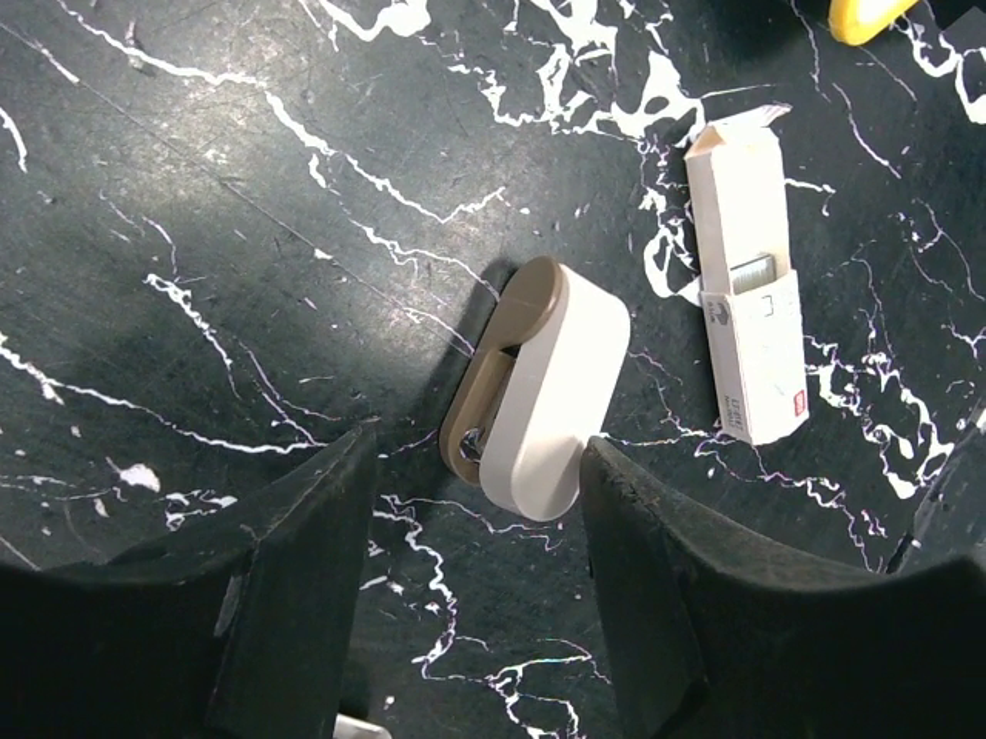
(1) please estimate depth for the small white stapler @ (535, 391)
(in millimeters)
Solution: 148 mm
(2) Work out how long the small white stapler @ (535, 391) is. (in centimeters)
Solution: 6.1 cm
